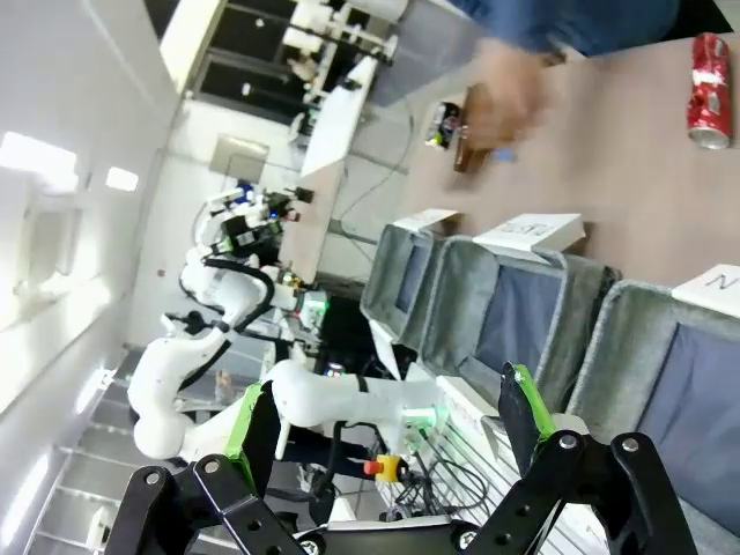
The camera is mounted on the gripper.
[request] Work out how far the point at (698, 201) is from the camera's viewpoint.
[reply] 0.344 m
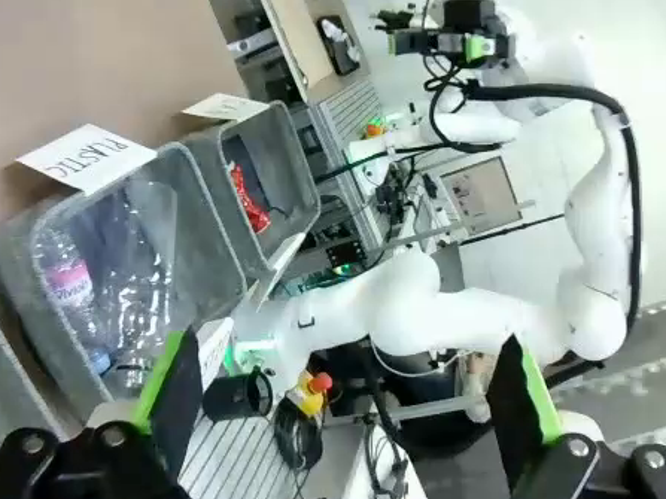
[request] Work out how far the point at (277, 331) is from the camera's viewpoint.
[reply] 0.977 m
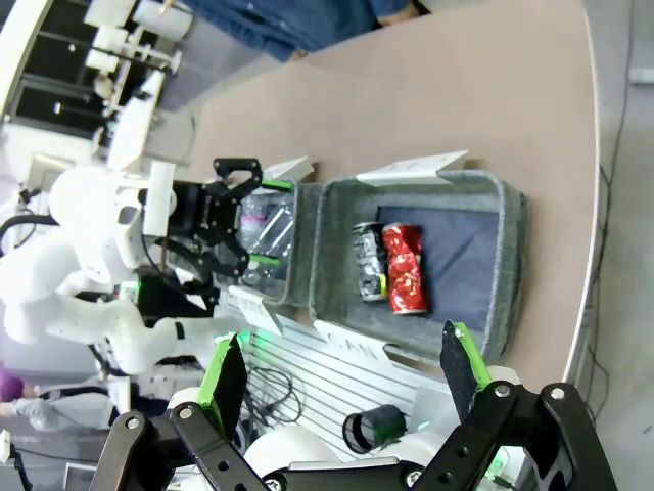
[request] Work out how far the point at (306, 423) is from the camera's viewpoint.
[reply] 0.819 m
